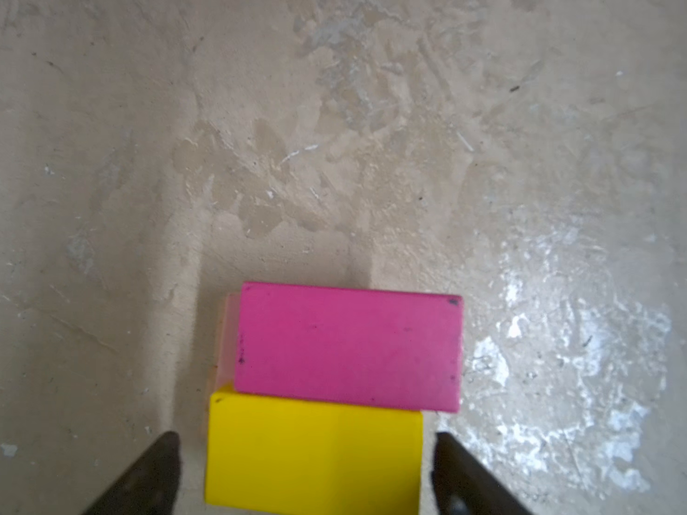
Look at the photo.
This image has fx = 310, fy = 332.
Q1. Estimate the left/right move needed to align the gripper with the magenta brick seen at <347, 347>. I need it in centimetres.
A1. Approximately 1.2 cm to the right.

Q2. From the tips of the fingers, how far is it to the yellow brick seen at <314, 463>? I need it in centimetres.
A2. 1.1 cm, roughly.

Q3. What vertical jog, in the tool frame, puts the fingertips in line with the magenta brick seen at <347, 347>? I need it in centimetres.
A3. Move 3.3 cm up.

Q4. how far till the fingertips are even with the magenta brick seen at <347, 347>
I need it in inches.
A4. About 0.2 in along the axis.

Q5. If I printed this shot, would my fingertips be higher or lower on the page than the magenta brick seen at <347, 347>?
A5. The fingertips are lower in the shot.

